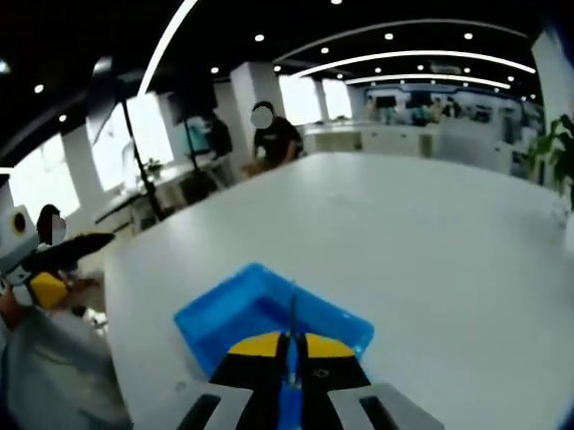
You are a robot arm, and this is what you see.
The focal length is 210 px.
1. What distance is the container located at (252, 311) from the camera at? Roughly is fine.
24 cm
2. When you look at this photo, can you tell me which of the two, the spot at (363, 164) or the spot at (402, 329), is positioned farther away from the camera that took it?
the spot at (363, 164)
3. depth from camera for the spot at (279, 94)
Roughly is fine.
361 cm
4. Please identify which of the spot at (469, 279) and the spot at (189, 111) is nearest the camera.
the spot at (469, 279)
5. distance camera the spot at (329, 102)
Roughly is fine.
533 cm
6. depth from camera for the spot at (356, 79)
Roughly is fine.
492 cm
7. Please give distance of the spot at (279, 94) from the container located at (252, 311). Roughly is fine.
415 cm
